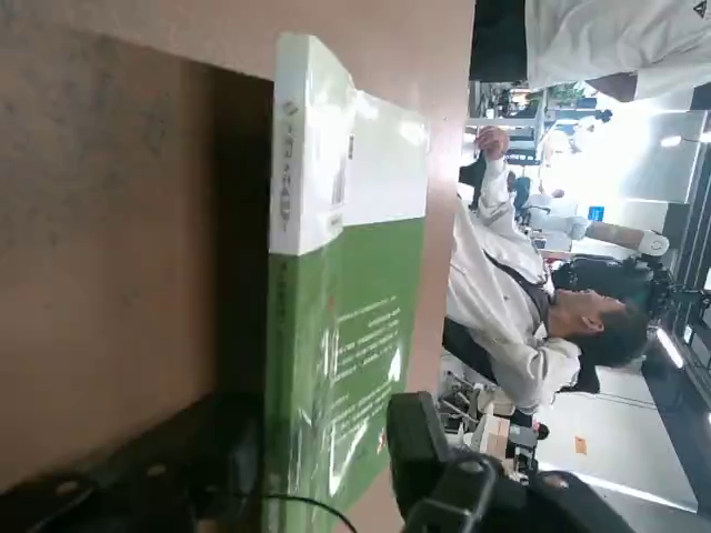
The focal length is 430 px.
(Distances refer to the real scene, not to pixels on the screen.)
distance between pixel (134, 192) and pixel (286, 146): 4.4 centimeters
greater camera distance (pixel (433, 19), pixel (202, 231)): Pixel (433, 19)
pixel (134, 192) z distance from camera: 11.9 centimeters
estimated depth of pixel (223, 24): 14.1 centimeters
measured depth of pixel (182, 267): 13.9 centimeters
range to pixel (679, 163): 578.1 centimeters
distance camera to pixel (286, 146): 12.0 centimeters
